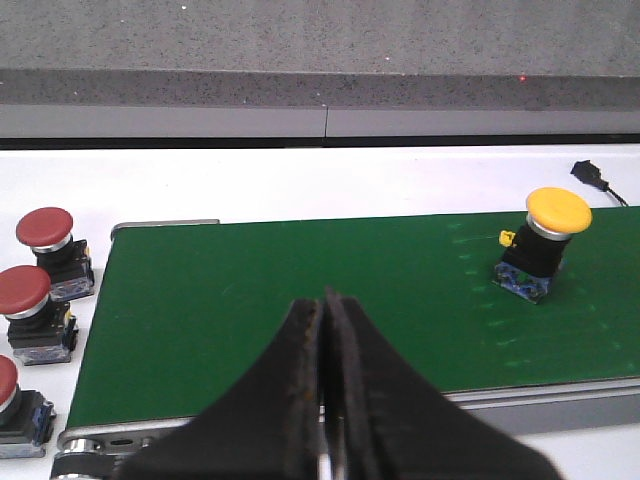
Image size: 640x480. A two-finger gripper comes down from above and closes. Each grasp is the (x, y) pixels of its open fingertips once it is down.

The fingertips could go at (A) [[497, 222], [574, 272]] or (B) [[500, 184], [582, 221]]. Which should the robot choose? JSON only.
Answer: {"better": "A", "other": "slips"}

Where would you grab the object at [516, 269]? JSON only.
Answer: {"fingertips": [[499, 219], [586, 264]]}

